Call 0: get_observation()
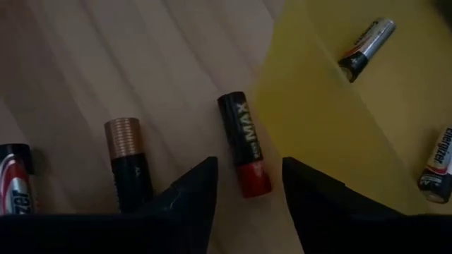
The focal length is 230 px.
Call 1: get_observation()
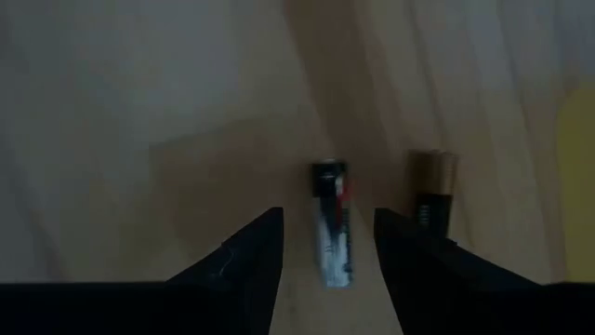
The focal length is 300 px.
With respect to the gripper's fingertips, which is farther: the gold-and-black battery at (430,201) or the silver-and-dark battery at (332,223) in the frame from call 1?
the gold-and-black battery
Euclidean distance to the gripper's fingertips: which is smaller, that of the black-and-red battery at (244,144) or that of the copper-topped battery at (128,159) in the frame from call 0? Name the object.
the black-and-red battery
